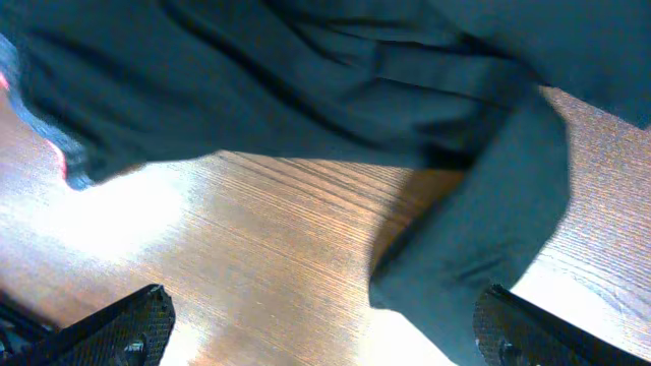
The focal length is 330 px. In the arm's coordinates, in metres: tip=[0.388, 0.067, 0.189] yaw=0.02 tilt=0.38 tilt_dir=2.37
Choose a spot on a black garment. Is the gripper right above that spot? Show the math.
Black garment: pixel (378, 81)
Where the gripper would land: (386, 186)
Error right in the image ≈ -0.008 m
Error up in the image ≈ 0.086 m
Image right, in the arm's axes = (cos(yaw), sin(yaw)) = (cos(0.02), sin(0.02)) = (1.000, 0.020)
Image up, in the arm's axes = (-sin(yaw), cos(yaw)) = (-0.020, 1.000)
Move = error right · image right + error up · image up = -0.008 · (1.000, 0.020) + 0.086 · (-0.020, 1.000) = (-0.010, 0.086) m
Target = tip + move = (0.388, 0.067) + (-0.010, 0.086) = (0.378, 0.153) m
Length of the move = √((-0.010)² + 0.086²) = 0.087 m
Lined up (within 0.02 m)? 0.087 ≥ 0.02, so no
